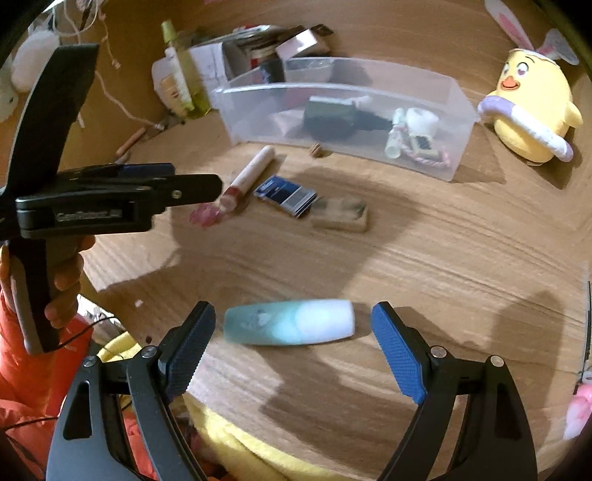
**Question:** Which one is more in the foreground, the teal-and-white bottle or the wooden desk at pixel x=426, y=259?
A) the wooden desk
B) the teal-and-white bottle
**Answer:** B

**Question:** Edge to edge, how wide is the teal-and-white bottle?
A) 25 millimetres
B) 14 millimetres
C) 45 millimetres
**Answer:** A

